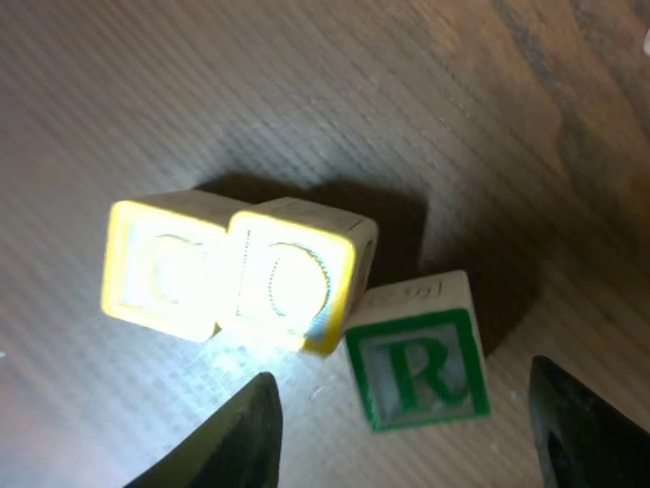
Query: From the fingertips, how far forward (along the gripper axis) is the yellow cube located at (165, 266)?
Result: Along where the gripper points, the separation between its tips and the yellow cube located at (165, 266) is 2.1 cm.
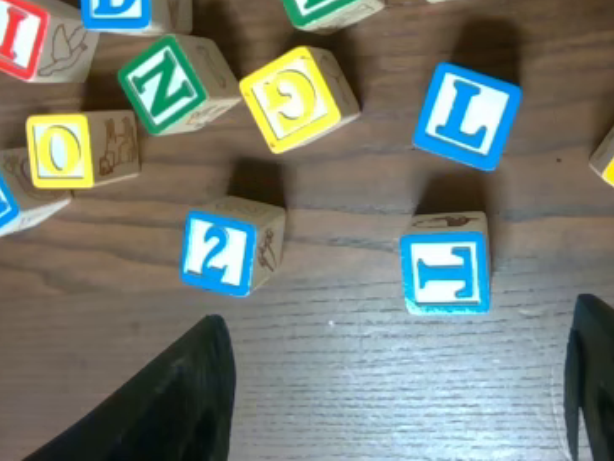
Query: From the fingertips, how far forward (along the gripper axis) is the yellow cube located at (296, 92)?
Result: Along where the gripper points, the separation between its tips and the yellow cube located at (296, 92) is 11.5 cm.
